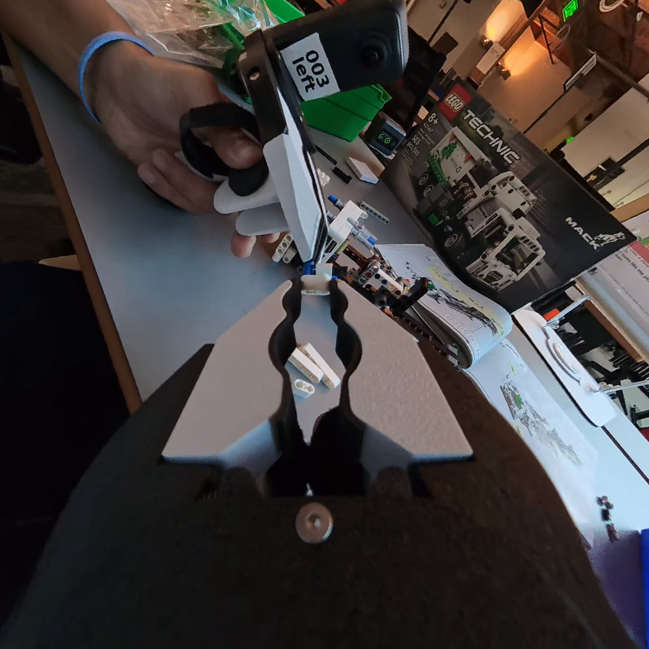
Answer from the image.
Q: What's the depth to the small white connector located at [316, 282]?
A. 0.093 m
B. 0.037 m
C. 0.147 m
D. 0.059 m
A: C
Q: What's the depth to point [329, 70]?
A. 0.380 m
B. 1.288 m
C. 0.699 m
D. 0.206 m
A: D
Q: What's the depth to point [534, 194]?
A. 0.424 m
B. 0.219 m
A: A
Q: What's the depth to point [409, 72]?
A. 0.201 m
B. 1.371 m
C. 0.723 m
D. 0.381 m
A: B
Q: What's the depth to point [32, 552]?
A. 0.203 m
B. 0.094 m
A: A
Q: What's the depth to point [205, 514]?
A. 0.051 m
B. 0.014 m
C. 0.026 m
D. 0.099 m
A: A
